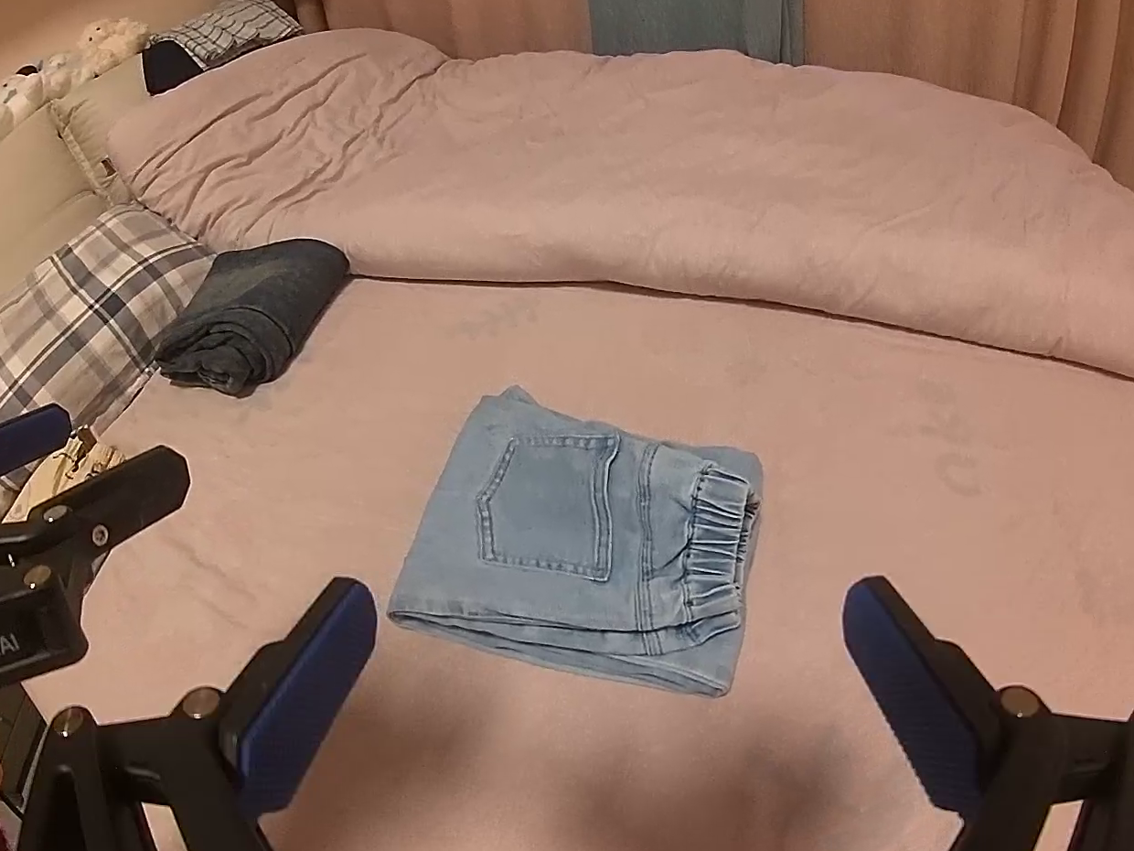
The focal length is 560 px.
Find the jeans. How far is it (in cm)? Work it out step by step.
Location: (594, 549)
Opposite edges: (554, 666), (619, 430)
Apparent size = √((619 - 554)² + (666 - 430)²) = 245 px
Physical size ≈ 15.7 cm
Depth = focal length · physical size / apparent size = 560 · 15.7 / 245 = 35.9 cm
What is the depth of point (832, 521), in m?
0.372
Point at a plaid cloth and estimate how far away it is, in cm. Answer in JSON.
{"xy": [239, 24], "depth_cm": 85.1}
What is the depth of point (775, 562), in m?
0.356
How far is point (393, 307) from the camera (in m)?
0.596
